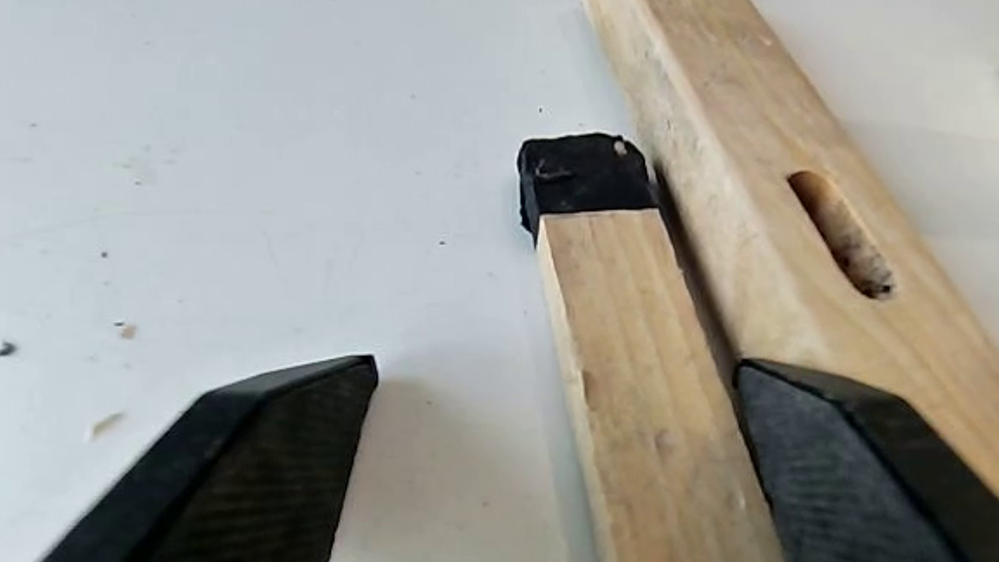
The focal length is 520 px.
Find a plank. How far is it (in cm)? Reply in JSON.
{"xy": [767, 177], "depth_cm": 10.8}
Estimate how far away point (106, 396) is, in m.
0.097
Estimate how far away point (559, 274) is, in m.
0.098
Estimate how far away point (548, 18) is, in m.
0.159
